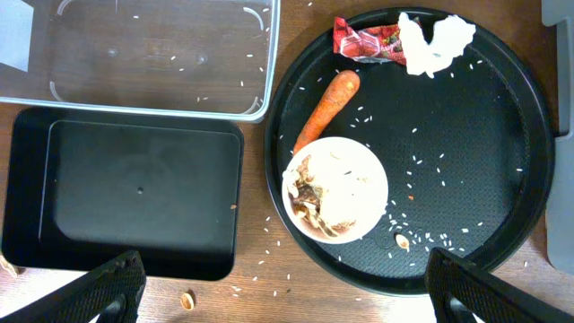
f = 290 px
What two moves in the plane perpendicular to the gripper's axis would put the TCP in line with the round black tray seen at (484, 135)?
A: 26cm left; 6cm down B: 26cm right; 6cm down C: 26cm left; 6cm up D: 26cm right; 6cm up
B
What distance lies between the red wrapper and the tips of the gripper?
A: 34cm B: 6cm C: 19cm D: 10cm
A
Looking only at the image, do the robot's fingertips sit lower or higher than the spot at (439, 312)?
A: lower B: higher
B
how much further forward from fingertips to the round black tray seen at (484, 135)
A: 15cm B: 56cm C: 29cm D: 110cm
C
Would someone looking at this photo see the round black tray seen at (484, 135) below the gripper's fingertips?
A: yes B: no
B
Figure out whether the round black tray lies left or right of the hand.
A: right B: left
A
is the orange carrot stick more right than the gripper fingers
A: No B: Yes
B
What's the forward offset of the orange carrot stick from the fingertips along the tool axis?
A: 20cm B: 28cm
B
